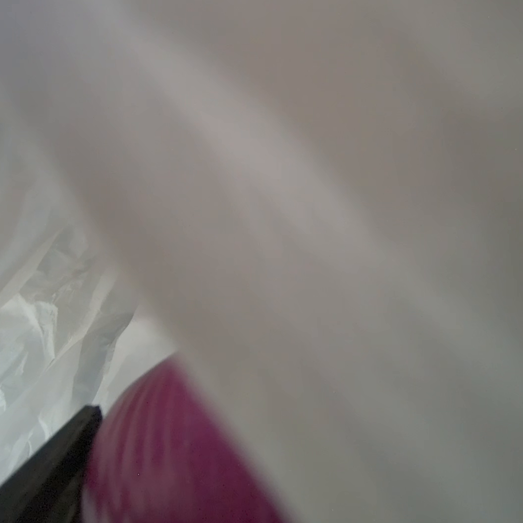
Sideways distance, fingertips to the purple round vegetable at (x=185, y=462)? Answer in centimeters. Count right as positive.

-1.1

